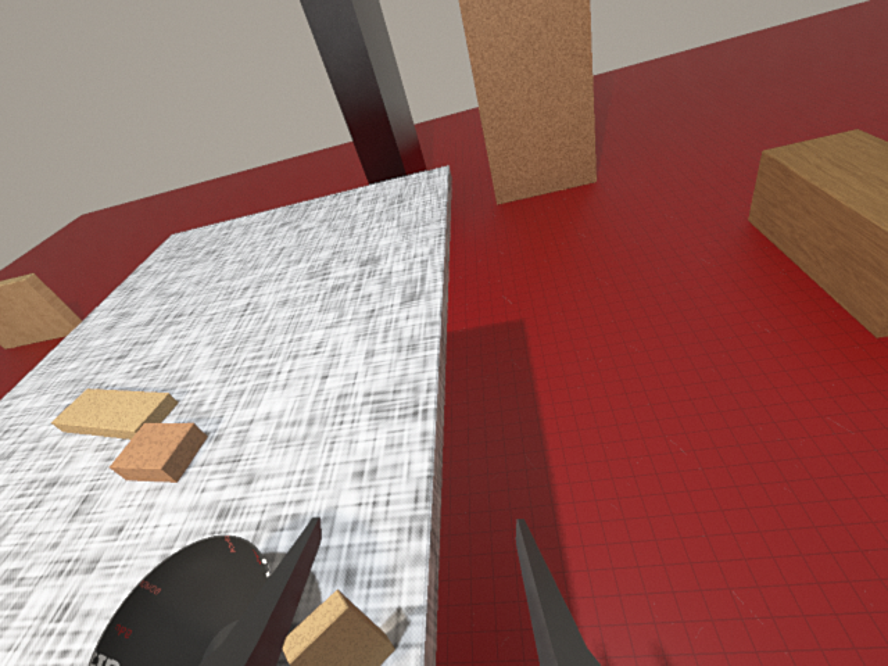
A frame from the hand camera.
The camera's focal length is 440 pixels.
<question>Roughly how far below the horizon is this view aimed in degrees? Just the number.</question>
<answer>39</answer>
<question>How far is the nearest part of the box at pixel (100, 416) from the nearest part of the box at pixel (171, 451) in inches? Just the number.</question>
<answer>0.6</answer>
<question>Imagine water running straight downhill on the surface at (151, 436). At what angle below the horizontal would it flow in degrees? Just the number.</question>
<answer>0</answer>
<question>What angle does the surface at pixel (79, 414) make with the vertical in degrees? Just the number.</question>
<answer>90</answer>
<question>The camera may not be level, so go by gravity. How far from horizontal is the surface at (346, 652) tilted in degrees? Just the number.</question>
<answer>90</answer>
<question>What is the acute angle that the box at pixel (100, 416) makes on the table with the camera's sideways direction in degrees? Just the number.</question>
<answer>15</answer>
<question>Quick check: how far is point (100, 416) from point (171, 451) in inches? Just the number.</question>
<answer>6.2</answer>
